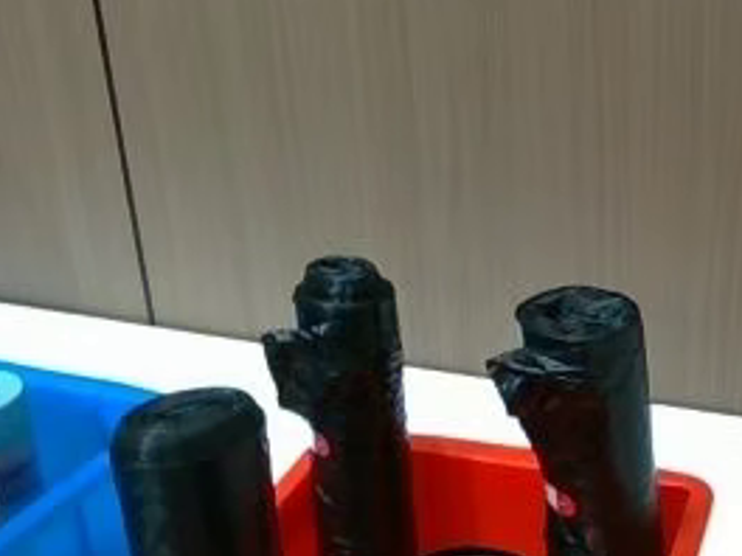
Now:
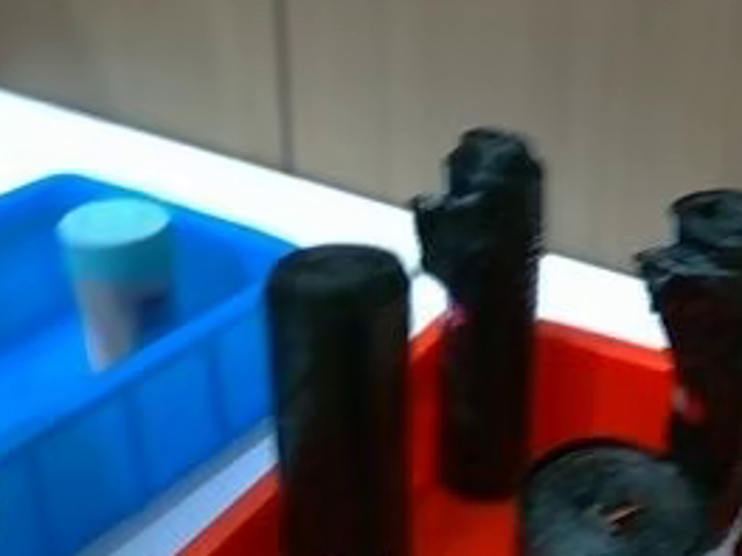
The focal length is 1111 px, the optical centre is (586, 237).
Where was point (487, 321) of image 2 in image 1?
[356, 445]
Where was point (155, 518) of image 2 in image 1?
out of view
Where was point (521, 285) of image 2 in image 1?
[386, 405]
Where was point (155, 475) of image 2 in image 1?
out of view
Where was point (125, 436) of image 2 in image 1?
out of view
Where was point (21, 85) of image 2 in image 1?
out of view
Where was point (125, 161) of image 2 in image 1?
out of view
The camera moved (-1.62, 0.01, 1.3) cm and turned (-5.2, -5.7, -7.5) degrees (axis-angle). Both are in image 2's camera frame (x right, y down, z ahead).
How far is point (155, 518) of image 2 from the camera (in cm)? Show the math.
In image 1: out of view, so can't triangulate
Estimated depth ≈ 46.1 cm
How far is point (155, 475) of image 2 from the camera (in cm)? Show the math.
In image 1: out of view, so can't triangulate
Estimated depth ≈ 46.8 cm
